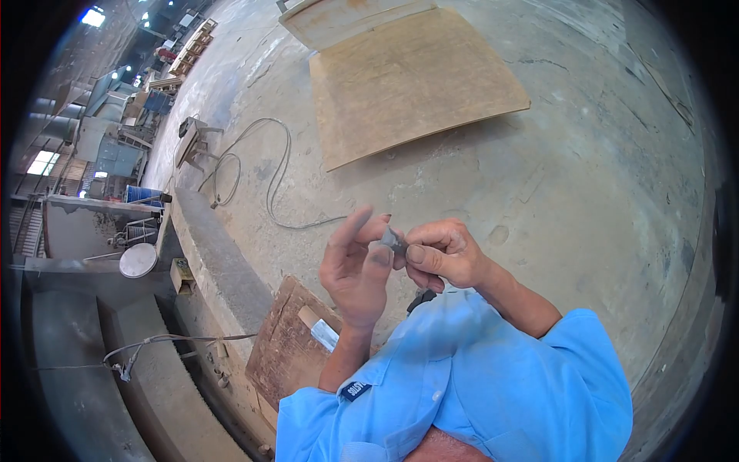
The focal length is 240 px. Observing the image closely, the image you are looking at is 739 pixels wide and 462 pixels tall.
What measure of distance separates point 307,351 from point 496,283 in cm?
82.2

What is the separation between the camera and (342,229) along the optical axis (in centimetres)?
20.5

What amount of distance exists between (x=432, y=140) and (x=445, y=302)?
1214 mm

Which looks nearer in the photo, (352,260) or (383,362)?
(352,260)

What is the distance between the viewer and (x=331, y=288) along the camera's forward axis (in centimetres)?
22.4

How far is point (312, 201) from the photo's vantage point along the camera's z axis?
165.8 centimetres

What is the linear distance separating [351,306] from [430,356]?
0.12 meters

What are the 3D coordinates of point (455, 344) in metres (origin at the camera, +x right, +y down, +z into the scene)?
(0.108, 0.129, 0.264)

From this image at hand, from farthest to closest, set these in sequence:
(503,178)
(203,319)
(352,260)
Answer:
(203,319) → (503,178) → (352,260)

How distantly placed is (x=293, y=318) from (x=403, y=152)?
1.14 meters

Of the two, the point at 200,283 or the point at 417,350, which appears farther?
the point at 200,283

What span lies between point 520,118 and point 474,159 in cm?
43.9

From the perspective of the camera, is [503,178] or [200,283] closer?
[503,178]

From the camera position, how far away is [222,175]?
2.12m

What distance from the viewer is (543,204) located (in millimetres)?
1054

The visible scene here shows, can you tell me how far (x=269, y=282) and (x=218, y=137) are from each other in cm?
190.4

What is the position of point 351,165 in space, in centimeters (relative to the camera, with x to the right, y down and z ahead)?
(-11.6, -51.7, 153.4)

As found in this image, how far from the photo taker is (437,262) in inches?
8.67

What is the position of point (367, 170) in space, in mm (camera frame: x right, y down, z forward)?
(-11, -464, 1492)

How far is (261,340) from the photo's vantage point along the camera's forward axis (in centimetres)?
95.1

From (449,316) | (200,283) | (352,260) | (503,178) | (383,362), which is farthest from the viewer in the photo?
(200,283)

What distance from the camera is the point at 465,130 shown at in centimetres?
126.1

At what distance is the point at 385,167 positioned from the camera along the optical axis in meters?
1.46
